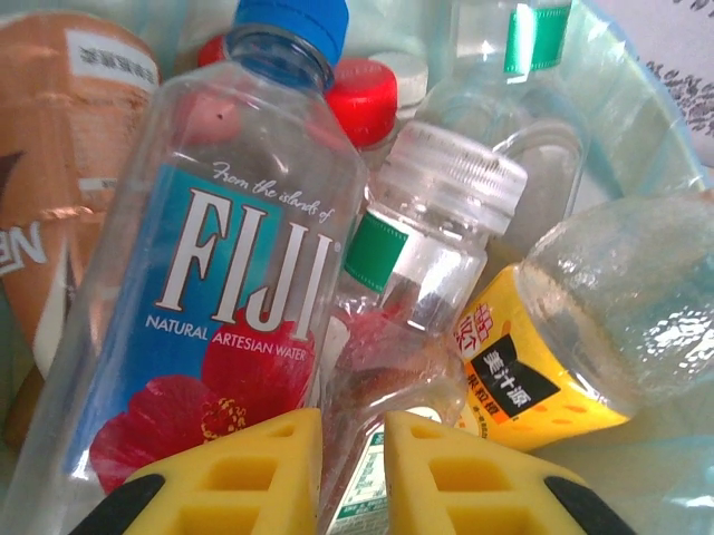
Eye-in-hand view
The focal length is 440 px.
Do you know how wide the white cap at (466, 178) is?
2.0 cm

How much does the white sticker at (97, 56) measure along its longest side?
2.7 cm

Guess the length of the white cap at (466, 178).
3.9 cm

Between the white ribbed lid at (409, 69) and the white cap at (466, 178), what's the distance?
9.5 cm

